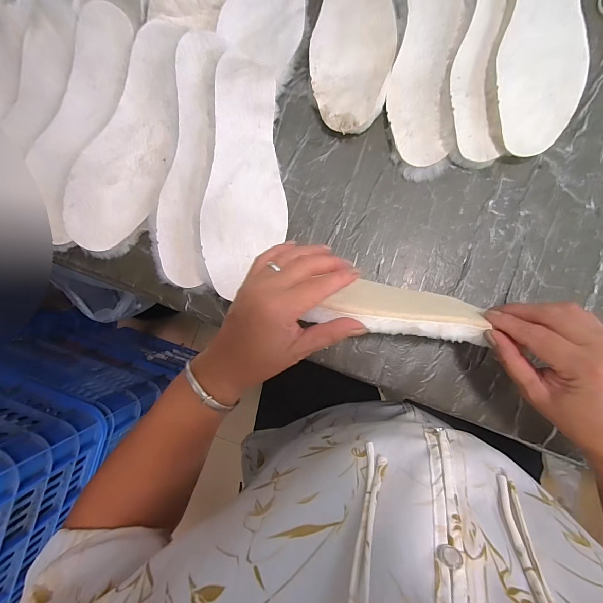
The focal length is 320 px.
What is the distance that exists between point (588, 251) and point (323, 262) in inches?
11.40

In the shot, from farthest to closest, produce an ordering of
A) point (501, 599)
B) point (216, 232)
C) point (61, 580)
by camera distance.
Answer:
point (216, 232), point (61, 580), point (501, 599)

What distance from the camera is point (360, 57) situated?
1.171 feet

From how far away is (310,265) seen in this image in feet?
0.869

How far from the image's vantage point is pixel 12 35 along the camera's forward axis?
0.380 meters

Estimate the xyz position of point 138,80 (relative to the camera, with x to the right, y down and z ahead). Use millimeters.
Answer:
(-186, -252, 368)

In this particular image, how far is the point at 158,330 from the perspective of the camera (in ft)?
4.067

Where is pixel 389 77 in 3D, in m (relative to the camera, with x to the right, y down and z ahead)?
(0.095, -0.244, 0.351)

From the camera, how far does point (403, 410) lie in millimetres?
377

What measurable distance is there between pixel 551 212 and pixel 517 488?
276 millimetres

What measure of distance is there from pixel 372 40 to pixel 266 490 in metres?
0.453

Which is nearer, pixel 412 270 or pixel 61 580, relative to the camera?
pixel 61 580

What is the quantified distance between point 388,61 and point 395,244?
7.82 inches

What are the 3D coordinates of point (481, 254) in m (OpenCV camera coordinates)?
(0.197, -0.051, 0.352)

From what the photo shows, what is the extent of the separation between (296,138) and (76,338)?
87.0cm

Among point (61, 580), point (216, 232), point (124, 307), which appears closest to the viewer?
point (61, 580)

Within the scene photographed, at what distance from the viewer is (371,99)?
351 mm

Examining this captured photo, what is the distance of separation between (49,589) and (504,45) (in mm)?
602

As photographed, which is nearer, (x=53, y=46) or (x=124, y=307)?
(x=53, y=46)

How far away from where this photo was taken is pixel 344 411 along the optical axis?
1.316 ft

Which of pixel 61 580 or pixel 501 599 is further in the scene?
pixel 61 580

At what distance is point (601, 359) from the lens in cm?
23.1

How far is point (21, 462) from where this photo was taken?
0.438 meters
